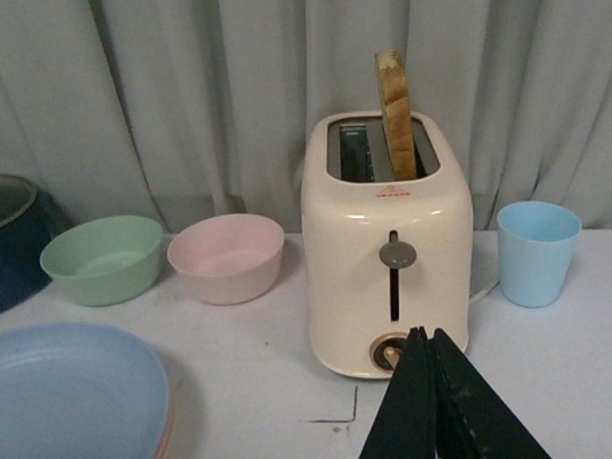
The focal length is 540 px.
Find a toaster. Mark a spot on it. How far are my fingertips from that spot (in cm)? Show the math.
Where the fingertips would meet: pixel (403, 339), depth ≈ 10.0 cm
Toaster: pixel (386, 242), depth ≈ 36.3 cm
Ahead = object depth − fingertip depth = 36.3 − 10.0 = 26.3 cm
Right of the fingertips ≈ 0.9 cm
Down from the fingertips ≈ -0.7 cm
Distance = √(ahead² + right² + down²) = √(26.3² + 0.9² + (-0.7)²) = 26.3 cm
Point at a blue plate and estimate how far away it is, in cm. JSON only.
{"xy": [50, 414], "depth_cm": 40.1}
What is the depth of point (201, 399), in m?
0.42
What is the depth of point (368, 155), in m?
0.46
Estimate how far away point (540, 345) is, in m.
0.47
